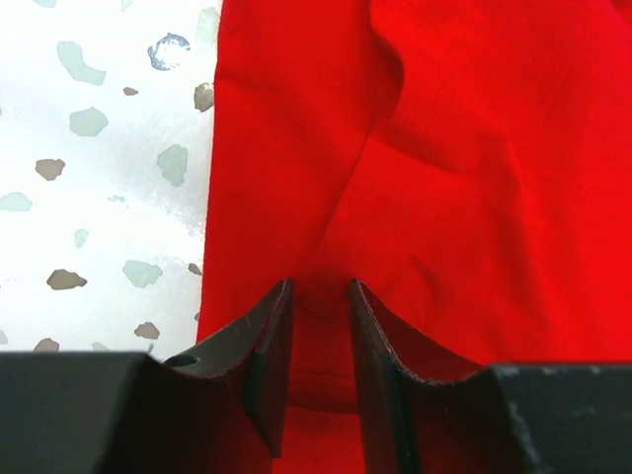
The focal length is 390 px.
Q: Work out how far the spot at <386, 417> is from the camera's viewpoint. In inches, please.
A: 2.5 inches
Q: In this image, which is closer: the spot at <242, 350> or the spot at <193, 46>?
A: the spot at <242, 350>
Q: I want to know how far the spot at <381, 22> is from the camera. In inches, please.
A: 4.8 inches
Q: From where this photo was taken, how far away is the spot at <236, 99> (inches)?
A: 5.6 inches
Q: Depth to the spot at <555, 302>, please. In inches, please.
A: 6.1 inches
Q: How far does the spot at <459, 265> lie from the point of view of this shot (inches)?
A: 6.0 inches
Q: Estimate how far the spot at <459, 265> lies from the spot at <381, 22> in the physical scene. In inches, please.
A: 3.6 inches
